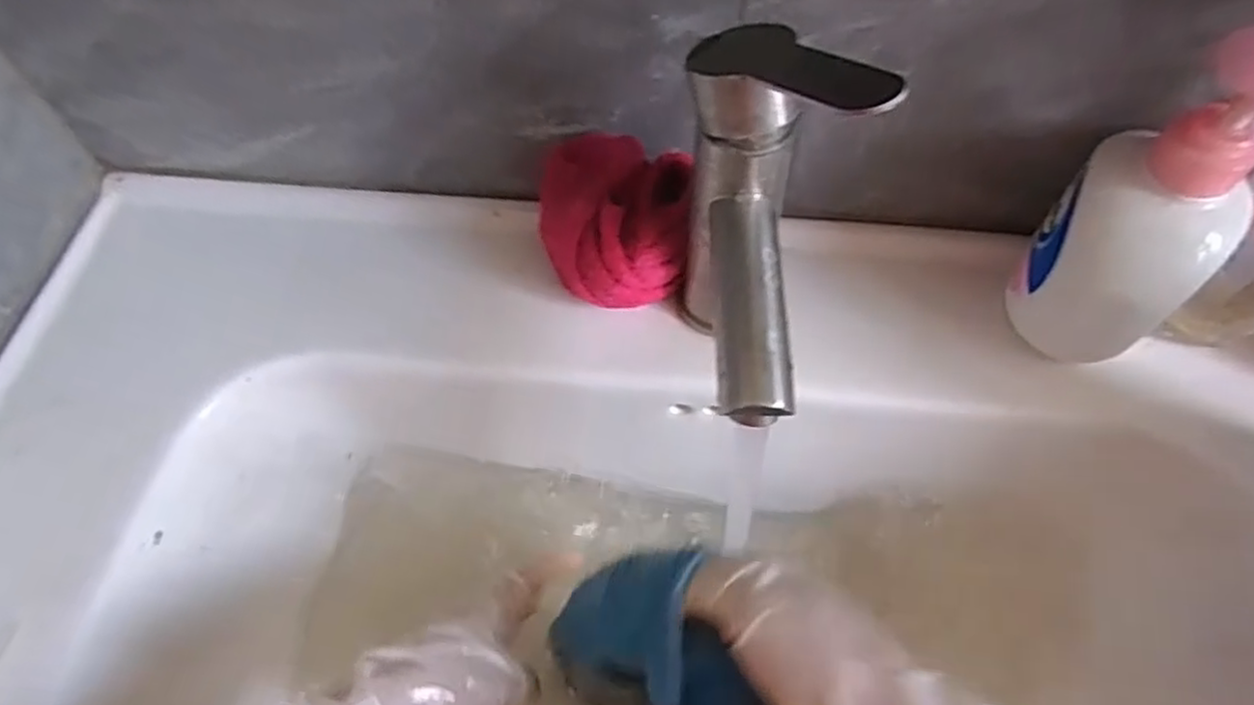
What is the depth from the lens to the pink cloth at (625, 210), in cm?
40.4
